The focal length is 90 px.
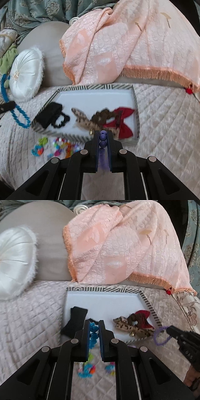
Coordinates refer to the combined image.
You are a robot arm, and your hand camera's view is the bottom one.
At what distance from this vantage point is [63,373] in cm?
4.3

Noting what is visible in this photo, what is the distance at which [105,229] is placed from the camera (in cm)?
34.3

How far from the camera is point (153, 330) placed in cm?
25.2

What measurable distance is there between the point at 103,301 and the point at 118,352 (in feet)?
0.993

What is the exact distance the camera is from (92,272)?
443 millimetres

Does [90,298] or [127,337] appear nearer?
[127,337]

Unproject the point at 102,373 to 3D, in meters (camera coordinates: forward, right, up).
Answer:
(0.181, 0.010, -0.178)

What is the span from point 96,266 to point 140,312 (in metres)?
0.279

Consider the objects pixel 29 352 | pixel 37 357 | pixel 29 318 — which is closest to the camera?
pixel 37 357

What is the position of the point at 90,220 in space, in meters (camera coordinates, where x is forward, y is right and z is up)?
(0.324, -0.036, 0.365)

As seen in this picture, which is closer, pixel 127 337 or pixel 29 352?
pixel 29 352

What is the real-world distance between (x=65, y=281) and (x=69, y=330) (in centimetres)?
30.6

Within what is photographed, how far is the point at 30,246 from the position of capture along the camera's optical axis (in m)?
0.272

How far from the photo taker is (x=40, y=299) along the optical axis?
0.331m

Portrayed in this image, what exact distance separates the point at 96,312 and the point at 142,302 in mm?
214

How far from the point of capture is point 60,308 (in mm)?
314

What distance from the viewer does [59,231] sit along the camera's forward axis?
13.07 inches
